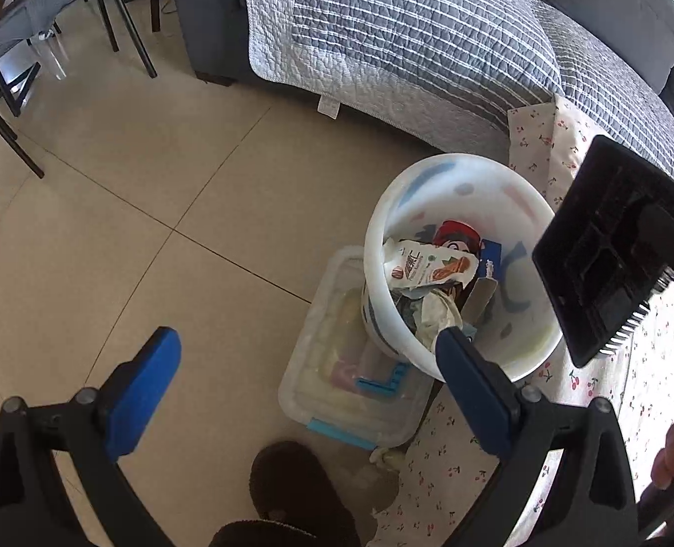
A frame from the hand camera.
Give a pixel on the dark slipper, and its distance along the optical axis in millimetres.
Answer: 296,487, 333 millimetres
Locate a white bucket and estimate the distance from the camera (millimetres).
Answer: 382,229, 209 millimetres
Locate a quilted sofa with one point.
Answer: 419,32
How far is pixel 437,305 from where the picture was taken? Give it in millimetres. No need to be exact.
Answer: 258 millimetres
